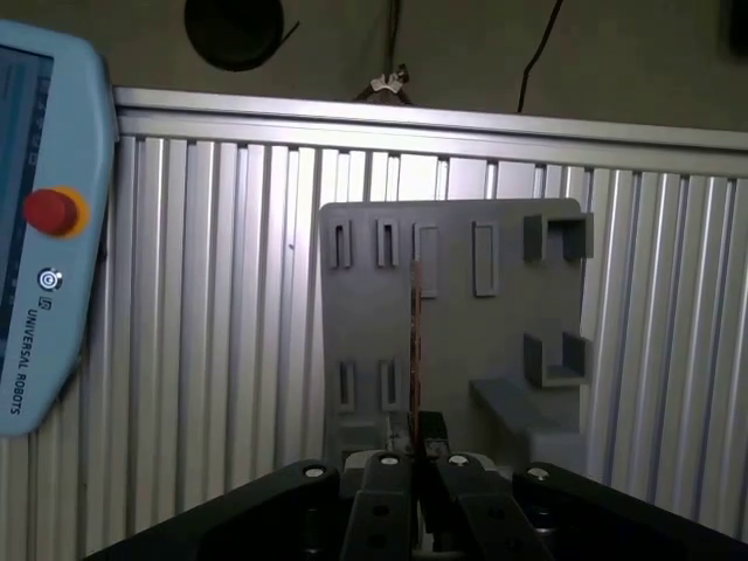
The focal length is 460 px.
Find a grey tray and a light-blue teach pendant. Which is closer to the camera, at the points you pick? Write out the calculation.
Grey tray: pixel (364, 329), depth ≈ 36.3 cm
Light-blue teach pendant: pixel (41, 234), depth ≈ 32.5 cm
Compare the depths: 32.5 < 36.3
Closer to the camera: light-blue teach pendant
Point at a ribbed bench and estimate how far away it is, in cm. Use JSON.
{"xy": [212, 293], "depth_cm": 36.6}
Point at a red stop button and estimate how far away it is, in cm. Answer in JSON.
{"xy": [50, 210], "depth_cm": 30.8}
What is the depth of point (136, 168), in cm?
35.7
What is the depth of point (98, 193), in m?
0.328
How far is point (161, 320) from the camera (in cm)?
36.6
